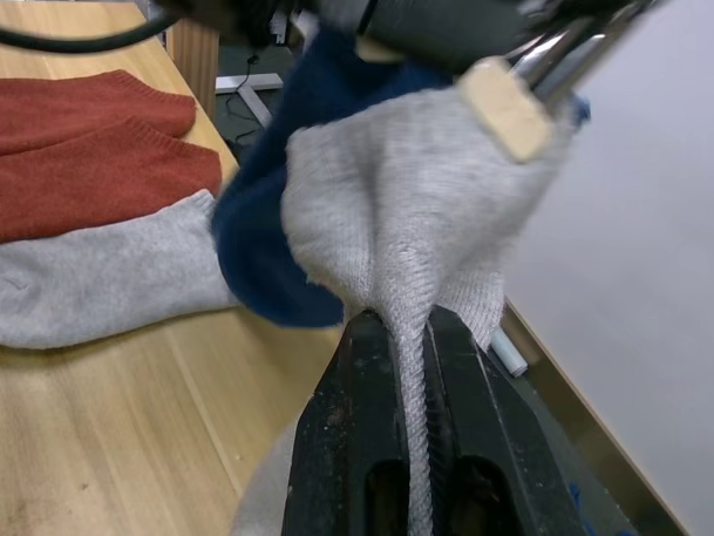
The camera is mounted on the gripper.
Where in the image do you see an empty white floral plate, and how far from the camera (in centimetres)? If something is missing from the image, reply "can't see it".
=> can't see it
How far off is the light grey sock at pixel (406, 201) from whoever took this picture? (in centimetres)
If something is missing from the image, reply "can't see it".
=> Roughly 8.9 centimetres.
